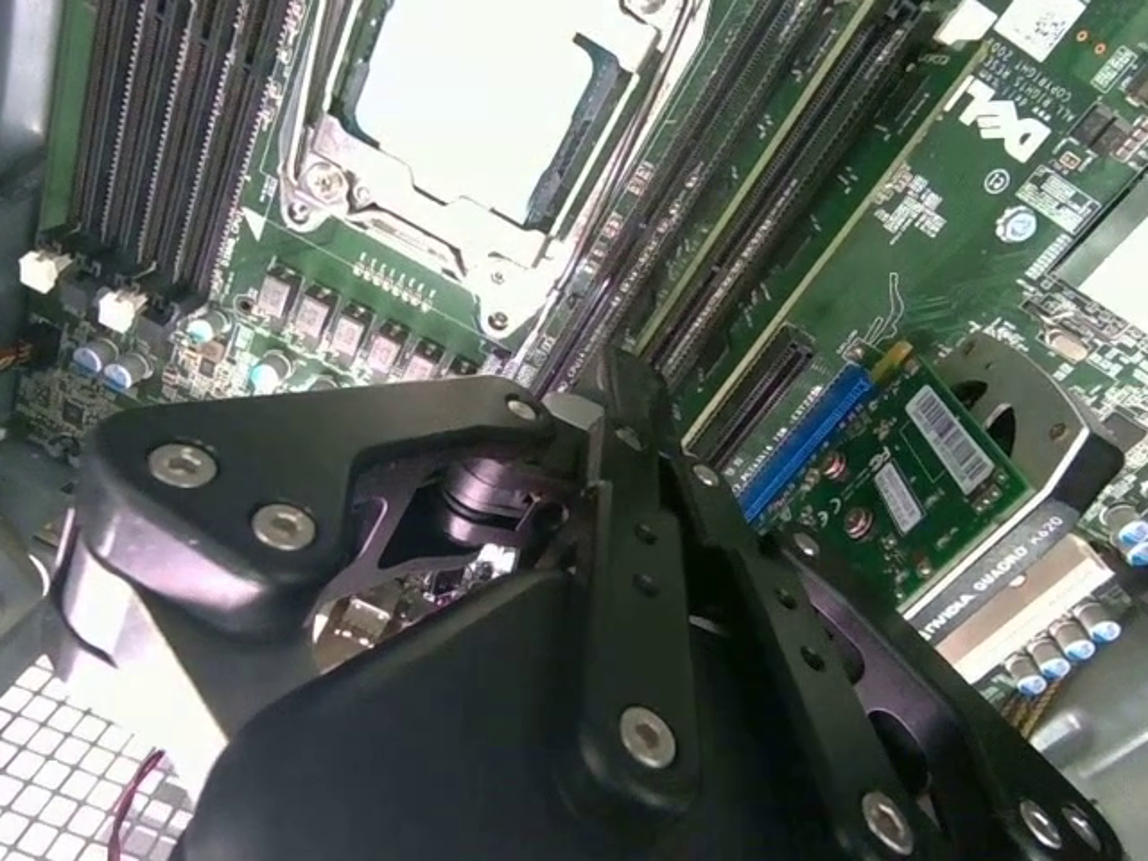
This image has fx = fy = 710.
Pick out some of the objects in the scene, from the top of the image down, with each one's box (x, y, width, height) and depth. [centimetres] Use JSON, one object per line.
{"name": "black memory slot", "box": [77, 0, 65, 237], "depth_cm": 16.2}
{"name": "black memory slot", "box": [535, 0, 249, 391], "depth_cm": 18.1}
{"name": "black memory slot", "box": [192, 0, 99, 296], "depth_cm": 15.8}
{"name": "black memory slot", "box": [152, 0, 92, 282], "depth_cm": 16.0}
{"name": "black memory slot", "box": [109, 0, 69, 257], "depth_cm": 16.0}
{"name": "green motherboard", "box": [18, 0, 1130, 601], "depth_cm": 16.3}
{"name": "black memory slot", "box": [68, 0, 59, 222], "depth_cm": 16.2}
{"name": "black memory slot", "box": [648, 23, 263, 364], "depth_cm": 15.3}
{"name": "cylindrical capacitor", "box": [187, 310, 43, 34], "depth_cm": 18.7}
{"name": "black memory slot", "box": [692, 326, 122, 144], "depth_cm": 17.8}
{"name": "cylindrical capacitor", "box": [72, 339, 46, 36], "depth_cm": 19.5}
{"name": "cylindrical capacitor", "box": [102, 352, 50, 39], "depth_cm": 19.9}
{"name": "cylindrical capacitor", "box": [249, 352, 43, 43], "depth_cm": 19.2}
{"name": "blue expansion slot", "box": [741, 364, 136, 158], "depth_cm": 17.6}
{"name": "cylindrical capacitor", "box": [1073, 601, 50, 43], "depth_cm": 20.7}
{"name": "cylindrical capacitor", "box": [1049, 621, 47, 41], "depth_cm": 20.8}
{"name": "cylindrical capacitor", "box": [1026, 637, 45, 43], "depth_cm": 21.3}
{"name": "cylindrical capacitor", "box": [1004, 655, 44, 41], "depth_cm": 21.7}

